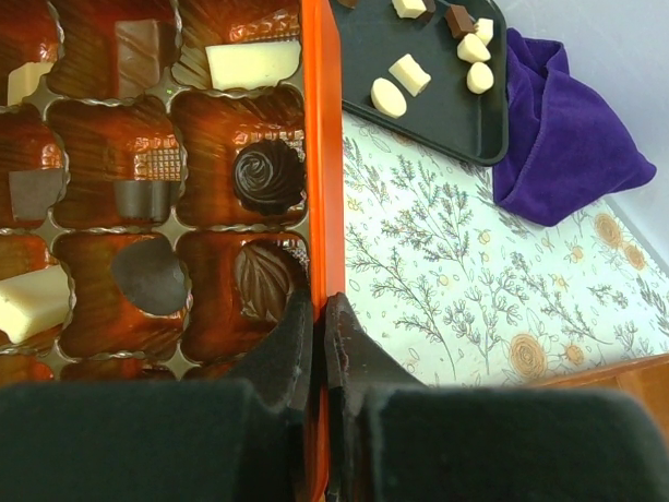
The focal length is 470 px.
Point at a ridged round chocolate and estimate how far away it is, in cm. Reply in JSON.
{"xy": [270, 177], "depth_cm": 16.9}
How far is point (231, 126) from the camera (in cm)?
18.0
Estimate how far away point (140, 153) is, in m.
0.19
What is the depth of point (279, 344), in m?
0.10
